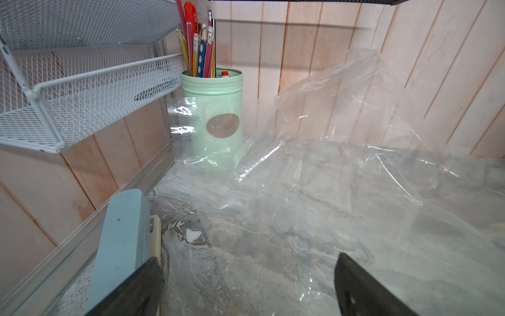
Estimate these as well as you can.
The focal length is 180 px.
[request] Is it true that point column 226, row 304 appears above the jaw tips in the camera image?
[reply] No.
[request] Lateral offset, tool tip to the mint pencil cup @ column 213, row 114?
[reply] The horizontal offset in the image from the tool tip to the mint pencil cup @ column 213, row 114 is 5.8cm left.
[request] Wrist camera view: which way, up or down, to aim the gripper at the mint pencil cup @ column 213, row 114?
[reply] Per the wrist feed, pointing the jaws at the mint pencil cup @ column 213, row 114 needs a move up.
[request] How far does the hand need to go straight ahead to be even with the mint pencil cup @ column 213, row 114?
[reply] Along the tool axis, the mint pencil cup @ column 213, row 114 sits beyond the tool tip by 22.6cm.
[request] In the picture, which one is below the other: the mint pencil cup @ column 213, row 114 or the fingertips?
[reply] In the picture, the fingertips are below the mint pencil cup @ column 213, row 114.
